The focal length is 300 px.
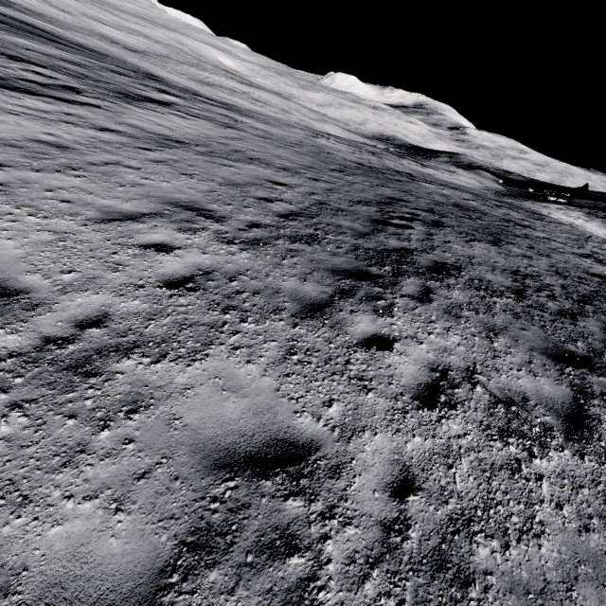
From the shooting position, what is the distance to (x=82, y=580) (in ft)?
6.94

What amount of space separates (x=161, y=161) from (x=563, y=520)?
11.0 meters

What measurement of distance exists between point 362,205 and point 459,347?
22.9 ft

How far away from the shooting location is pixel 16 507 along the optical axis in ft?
7.66

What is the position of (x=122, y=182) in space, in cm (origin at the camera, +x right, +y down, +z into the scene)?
(-418, -280, 702)

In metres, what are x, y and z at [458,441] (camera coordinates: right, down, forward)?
(1.90, 1.70, 3.71)

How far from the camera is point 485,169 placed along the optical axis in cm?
7712

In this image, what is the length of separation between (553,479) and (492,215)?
15.4 m

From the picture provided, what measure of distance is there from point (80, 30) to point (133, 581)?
7931cm

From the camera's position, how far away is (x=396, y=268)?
6.96m

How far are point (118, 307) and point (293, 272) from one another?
295 cm

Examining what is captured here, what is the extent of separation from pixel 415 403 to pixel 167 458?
9.81ft

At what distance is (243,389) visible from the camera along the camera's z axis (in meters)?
3.60

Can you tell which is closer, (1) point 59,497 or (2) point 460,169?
(1) point 59,497

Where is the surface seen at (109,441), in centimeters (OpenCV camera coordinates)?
(-182, 131, 285)

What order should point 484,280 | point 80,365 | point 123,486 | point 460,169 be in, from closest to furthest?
1. point 123,486
2. point 80,365
3. point 484,280
4. point 460,169

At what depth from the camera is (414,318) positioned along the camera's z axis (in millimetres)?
5410

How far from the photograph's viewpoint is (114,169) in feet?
24.3

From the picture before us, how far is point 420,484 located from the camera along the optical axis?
3.22 metres

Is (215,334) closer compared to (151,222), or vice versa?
(215,334)

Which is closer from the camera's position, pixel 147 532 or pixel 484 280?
pixel 147 532

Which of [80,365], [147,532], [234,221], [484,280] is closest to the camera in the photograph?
[147,532]

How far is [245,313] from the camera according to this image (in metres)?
4.62
